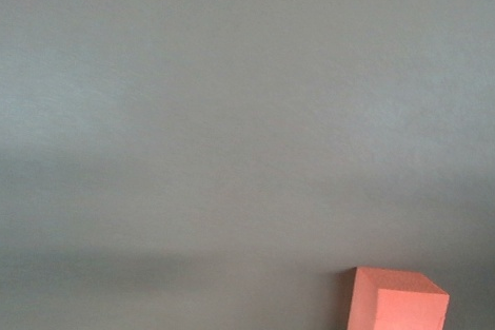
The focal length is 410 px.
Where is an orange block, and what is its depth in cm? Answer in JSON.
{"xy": [398, 307], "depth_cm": 30.8}
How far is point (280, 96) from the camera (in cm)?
33.2
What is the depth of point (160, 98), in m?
0.325
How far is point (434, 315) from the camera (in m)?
0.311
